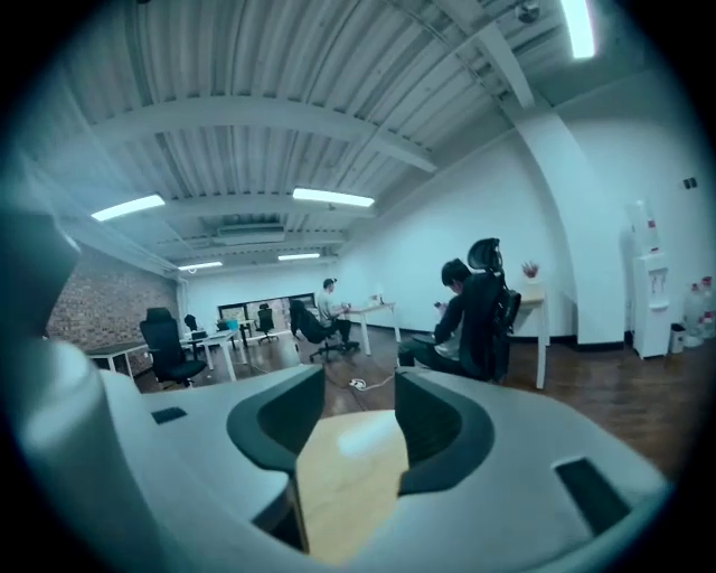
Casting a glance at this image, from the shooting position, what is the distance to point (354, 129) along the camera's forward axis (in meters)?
1.445

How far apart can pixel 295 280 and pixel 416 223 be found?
3954mm

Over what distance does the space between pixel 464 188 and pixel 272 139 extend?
259.0cm

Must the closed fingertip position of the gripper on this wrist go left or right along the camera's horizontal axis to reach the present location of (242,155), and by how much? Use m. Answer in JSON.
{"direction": "left", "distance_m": 1.479}

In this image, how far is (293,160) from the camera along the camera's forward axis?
197.0 cm

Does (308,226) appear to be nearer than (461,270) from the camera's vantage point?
No

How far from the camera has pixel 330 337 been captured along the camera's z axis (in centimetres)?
281.0

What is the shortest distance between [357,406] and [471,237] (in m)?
2.475

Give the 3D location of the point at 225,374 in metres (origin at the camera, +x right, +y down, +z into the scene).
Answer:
(-2.251, 1.519, 2.203)

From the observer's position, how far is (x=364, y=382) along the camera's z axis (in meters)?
1.766

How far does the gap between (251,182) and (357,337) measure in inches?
140.51

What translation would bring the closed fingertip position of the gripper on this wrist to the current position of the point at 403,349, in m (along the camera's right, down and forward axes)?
(0.386, 0.522, 1.291)

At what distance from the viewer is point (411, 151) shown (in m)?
1.878

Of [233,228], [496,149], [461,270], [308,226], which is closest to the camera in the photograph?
[461,270]

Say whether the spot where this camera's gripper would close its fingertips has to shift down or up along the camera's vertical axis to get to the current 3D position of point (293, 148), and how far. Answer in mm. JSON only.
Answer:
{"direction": "up", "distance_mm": 1791}

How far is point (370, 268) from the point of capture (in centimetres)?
420.1

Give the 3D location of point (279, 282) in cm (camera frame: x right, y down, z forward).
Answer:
(-247.4, -3.8, 491.6)

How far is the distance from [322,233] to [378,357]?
3.711 metres

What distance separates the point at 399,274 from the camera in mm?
3399

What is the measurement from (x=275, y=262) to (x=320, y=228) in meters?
1.668

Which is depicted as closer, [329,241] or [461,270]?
[461,270]

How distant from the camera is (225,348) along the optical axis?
6.068 feet

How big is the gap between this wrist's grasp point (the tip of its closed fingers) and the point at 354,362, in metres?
2.574

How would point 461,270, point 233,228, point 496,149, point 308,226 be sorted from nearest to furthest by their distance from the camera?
point 461,270 < point 496,149 < point 233,228 < point 308,226

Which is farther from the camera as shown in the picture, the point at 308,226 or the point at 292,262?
the point at 292,262

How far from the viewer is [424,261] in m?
2.840

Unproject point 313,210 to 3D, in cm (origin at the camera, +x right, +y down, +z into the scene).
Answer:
(-85.2, -135.3, 294.8)
